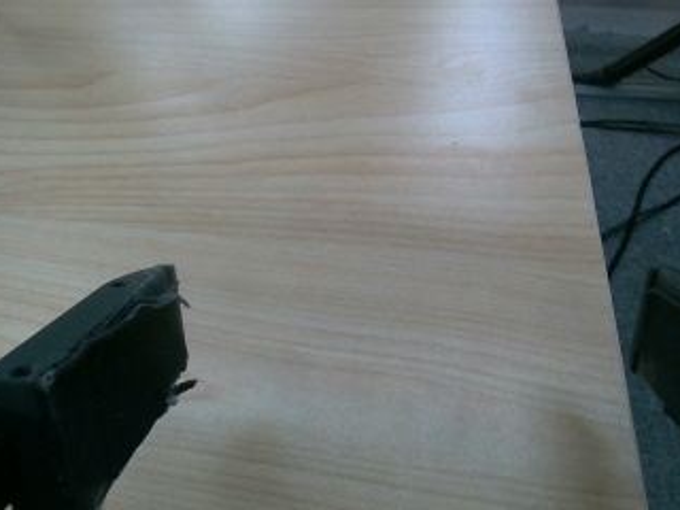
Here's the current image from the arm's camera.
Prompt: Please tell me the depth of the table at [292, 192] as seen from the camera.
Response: about 6.1in

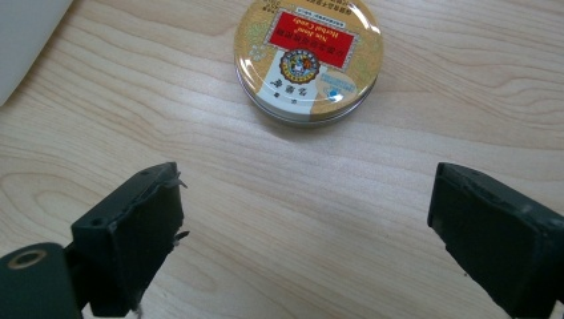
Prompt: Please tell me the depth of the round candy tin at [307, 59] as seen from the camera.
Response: about 5.2in

